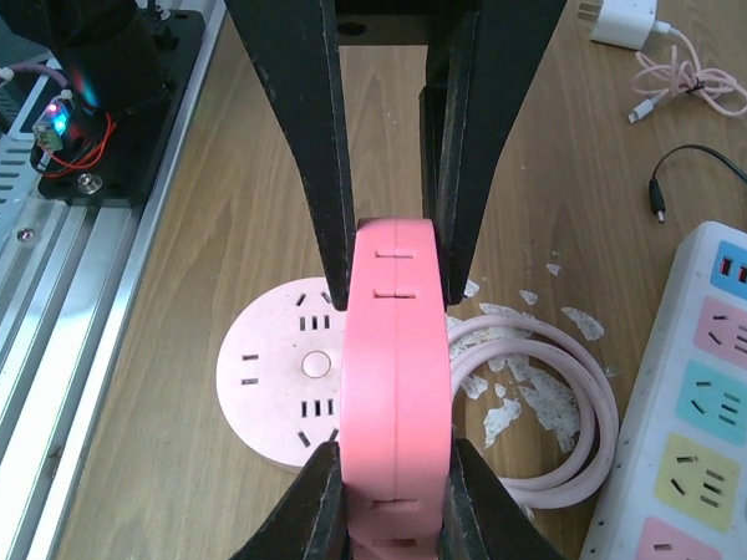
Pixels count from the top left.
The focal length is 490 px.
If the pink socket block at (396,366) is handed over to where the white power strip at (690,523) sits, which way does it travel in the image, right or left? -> Right.
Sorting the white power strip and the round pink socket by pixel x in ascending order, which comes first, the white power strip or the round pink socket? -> The round pink socket.
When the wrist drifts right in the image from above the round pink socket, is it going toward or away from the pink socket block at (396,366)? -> Toward.
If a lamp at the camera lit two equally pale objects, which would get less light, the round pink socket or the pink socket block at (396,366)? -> The round pink socket.
